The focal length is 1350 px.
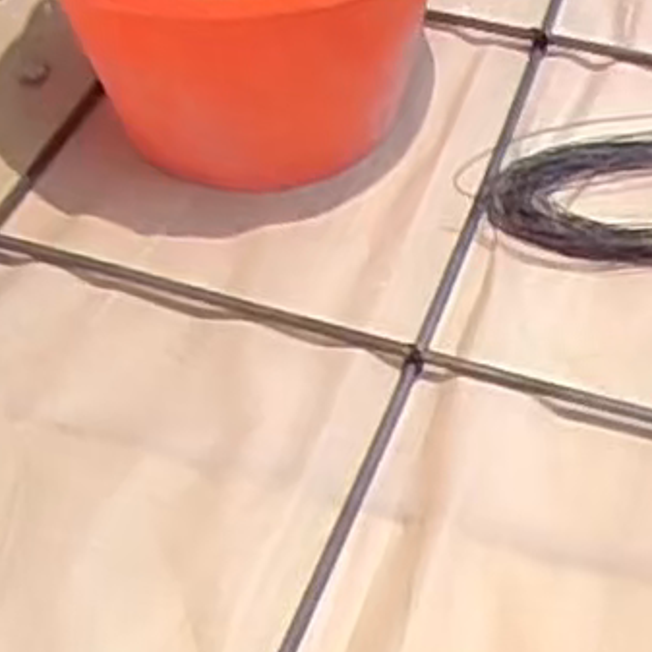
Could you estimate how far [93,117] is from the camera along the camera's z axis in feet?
2.321

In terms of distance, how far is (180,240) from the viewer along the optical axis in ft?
2.230

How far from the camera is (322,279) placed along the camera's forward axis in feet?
2.164

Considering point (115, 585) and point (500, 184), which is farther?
point (500, 184)

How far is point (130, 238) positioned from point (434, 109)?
203 mm

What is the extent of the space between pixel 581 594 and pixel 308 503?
125 millimetres

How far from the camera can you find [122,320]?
65.6 cm

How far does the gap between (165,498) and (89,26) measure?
210mm

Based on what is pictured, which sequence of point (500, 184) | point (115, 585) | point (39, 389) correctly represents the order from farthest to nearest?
point (500, 184)
point (39, 389)
point (115, 585)

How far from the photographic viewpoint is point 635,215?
27.48 inches

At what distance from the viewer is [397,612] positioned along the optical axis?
1.823 ft

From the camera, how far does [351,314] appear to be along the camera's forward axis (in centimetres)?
64.3

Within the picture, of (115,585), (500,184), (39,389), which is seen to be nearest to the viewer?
(115,585)

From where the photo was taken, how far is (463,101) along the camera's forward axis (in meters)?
0.770

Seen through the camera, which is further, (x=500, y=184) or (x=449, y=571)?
(x=500, y=184)

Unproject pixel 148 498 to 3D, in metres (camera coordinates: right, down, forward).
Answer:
(-0.076, 0.075, 0.591)

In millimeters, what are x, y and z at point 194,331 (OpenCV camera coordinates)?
(-62, 3, 650)

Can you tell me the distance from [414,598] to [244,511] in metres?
0.086

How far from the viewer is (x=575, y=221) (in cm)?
69.6

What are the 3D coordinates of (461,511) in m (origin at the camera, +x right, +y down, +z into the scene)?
(0.059, 0.081, 0.584)

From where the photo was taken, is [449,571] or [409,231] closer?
[449,571]

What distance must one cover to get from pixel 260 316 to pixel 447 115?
0.198 meters

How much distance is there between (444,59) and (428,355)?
0.726ft
